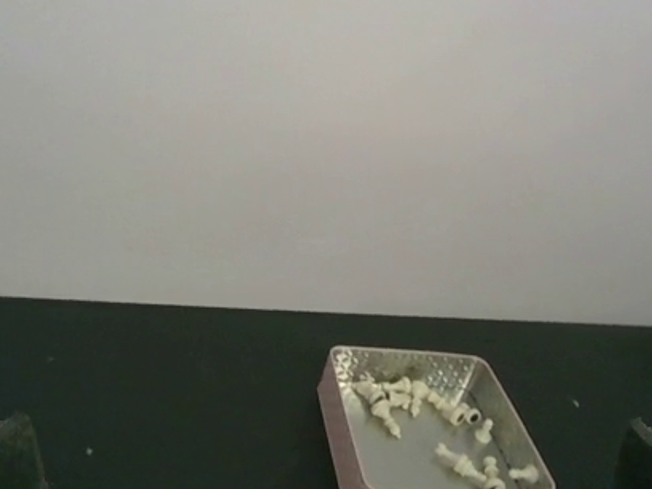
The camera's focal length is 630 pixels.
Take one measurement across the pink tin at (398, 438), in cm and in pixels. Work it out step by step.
True size ≈ 18.3 cm
Endpoints: (329, 442), (528, 433)
Size in the image = sqrt((528 - 329)^2 + (442 - 433)^2) = 199 px
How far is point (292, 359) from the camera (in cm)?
65.6
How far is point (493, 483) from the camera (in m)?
0.543
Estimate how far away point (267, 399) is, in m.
0.596
